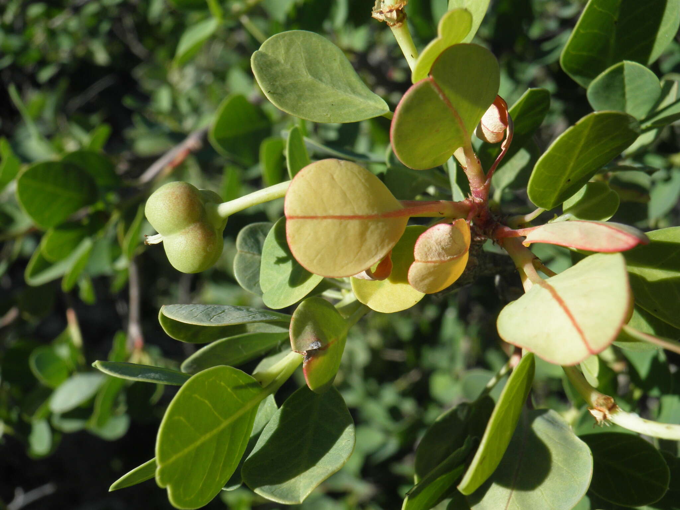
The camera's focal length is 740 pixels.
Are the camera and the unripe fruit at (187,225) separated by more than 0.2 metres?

No.

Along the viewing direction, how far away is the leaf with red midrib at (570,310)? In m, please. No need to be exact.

~0.08 metres.

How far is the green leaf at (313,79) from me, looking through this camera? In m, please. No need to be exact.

~0.10 metres.

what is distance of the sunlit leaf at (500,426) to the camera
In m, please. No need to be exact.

~0.09 metres.

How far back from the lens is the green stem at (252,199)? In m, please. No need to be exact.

~0.10 metres.

